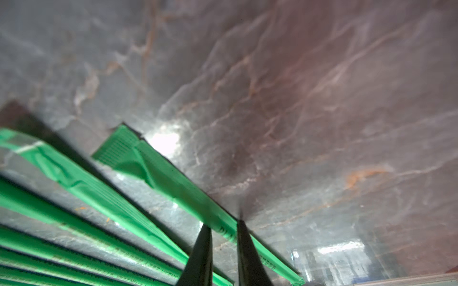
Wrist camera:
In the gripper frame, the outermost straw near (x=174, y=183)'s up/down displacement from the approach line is 41 mm up.
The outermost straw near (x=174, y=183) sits 69 mm from the camera.
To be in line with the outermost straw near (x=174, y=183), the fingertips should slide 23 mm left.
